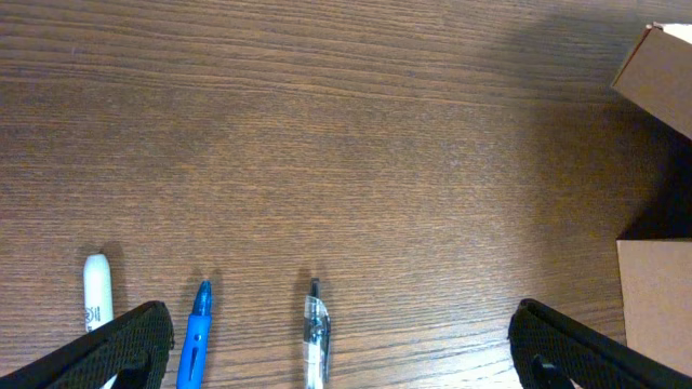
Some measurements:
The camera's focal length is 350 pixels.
To be aimed dead at the box at <652, 81>, I should move in my camera view up.
To be aimed dead at the blue pen at <193, 357>, I should move in my camera view down.
The side-to-side move that centers the gripper on the box at <652, 81> is 18.4 cm to the right.
Measured left/right from the fingertips, the blue pen at <193, 357> sits 7.5 cm to the left.
The axial distance from the jaws to the blue pen at <193, 357> is 4.8 cm.
Along the tool axis, the box at <652, 81> sits beyond the tool tip by 14.8 cm.
